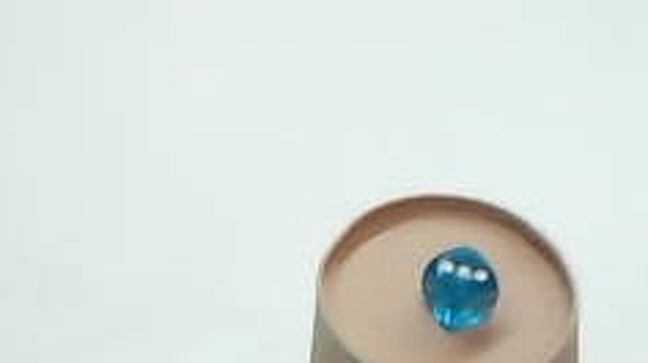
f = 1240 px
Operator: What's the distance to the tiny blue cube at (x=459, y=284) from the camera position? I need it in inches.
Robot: Approximately 9.8 in.
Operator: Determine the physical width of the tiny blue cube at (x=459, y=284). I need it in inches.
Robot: Approximately 0.6 in.
